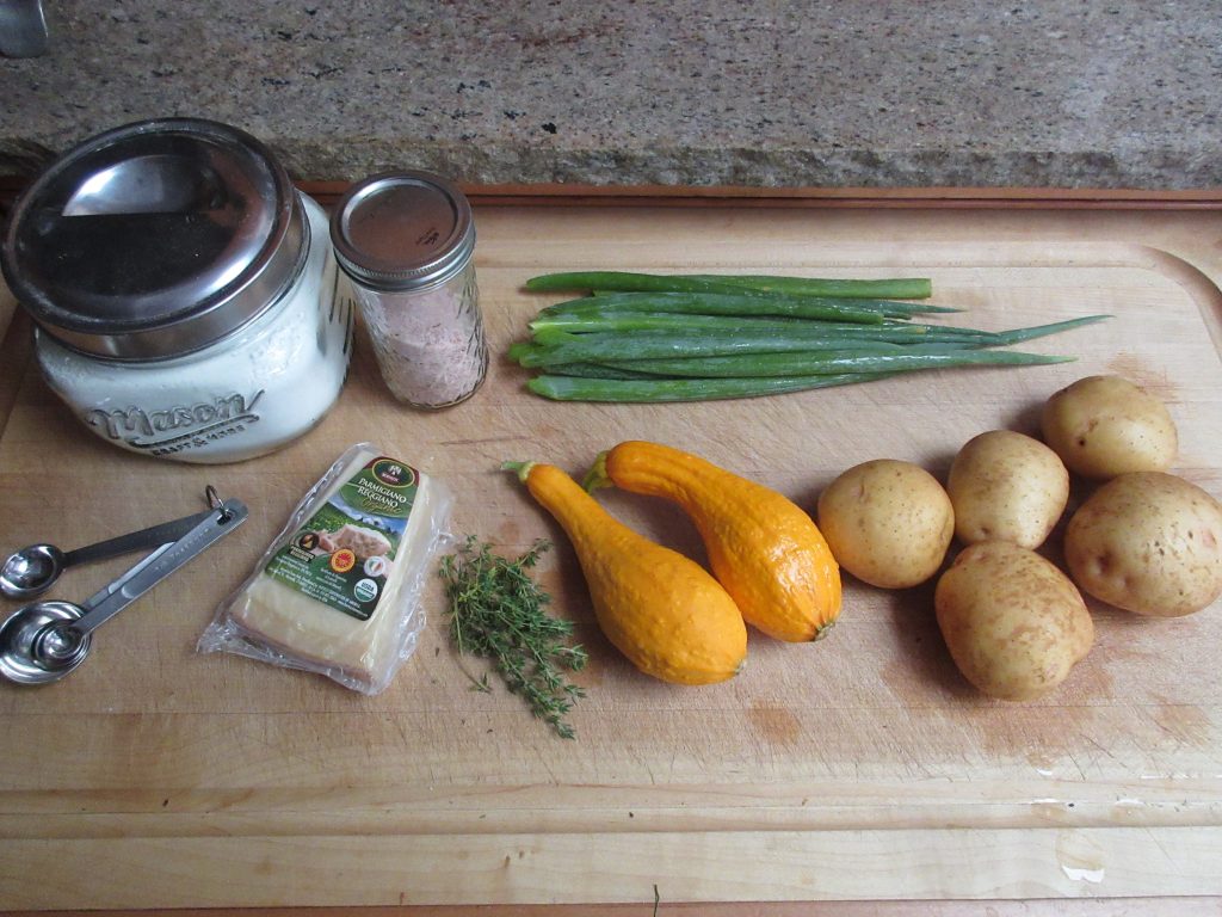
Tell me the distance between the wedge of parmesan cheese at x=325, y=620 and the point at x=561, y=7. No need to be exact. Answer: Best guess: 455 millimetres.
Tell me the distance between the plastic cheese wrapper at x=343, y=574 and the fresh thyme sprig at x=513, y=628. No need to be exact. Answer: Best guess: 94 millimetres.
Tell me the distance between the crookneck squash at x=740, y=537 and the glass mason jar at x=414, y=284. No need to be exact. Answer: Best guess: 211 millimetres.
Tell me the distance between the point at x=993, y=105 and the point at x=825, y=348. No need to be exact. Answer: Best guess: 208 millimetres.
